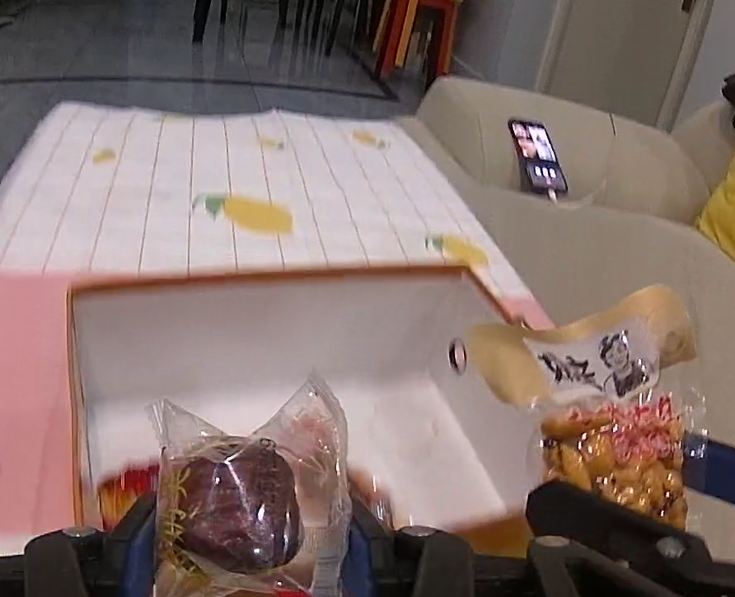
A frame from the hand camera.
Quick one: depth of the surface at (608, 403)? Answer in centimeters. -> I'd say 18 centimeters.
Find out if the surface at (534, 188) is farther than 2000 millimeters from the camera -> Nope
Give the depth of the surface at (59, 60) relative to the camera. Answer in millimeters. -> I'd estimate 2385 millimeters.
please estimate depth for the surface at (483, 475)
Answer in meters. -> It's 0.45 meters away.
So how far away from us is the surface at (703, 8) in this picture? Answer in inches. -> Approximately 93 inches.
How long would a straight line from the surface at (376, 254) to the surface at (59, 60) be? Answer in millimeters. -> ~2423 millimeters
